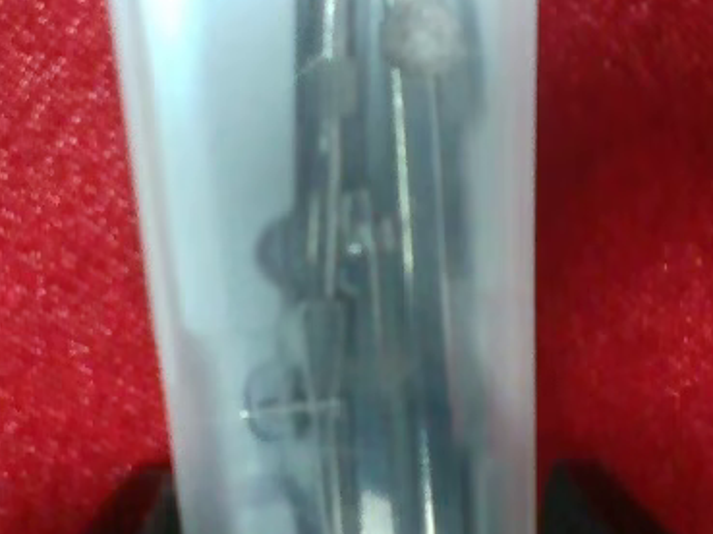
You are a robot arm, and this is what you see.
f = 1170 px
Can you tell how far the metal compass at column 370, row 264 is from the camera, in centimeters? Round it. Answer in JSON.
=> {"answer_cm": 10}
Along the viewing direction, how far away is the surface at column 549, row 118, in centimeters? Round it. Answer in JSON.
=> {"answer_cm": 11}
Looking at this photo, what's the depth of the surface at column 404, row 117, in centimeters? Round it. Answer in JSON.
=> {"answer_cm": 10}
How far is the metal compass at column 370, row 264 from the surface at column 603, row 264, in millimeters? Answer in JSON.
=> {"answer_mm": 31}
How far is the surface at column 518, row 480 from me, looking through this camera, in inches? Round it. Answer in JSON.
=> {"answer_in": 5}
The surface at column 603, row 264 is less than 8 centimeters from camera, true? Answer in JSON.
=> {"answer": false}
